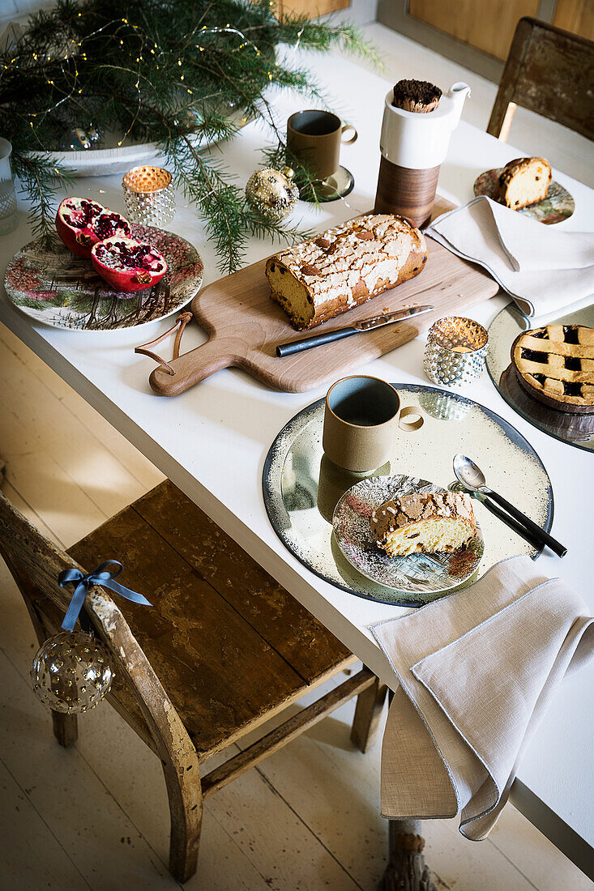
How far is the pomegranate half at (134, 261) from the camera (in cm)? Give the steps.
Opposite edges: (93, 265), (167, 266)
Actual span ~ 11.5 cm
Span in pixels = sqrt((167 - 93)**2 + (266 - 265)**2) = 74 px
Focal length ~ 750 px
Depth = focal length * actual span / span in pixels = 750 * 11.5 / 74 = 116.6 cm
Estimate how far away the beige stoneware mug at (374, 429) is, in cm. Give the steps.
Opposite edges: (323, 423), (423, 423)
Actual span ~ 12.5 cm
Span in pixels = 423 - 323 = 100 px
Depth = focal length * actual span / span in pixels = 750 * 12.5 / 100 = 93.8 cm
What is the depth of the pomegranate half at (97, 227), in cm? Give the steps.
Opposite edges: (55, 227), (131, 227)
Actual span ~ 11.9 cm
Span in pixels = 131 - 55 = 76 px
Depth = focal length * actual span / span in pixels = 750 * 11.9 / 76 = 117.4 cm
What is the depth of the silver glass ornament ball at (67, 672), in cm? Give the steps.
Opposite edges: (72, 631), (72, 714)
Actual span ~ 9.2 cm
Span in pixels = 714 - 631 = 83 px
Depth = focal length * actual span / span in pixels = 750 * 9.2 / 83 = 83.1 cm
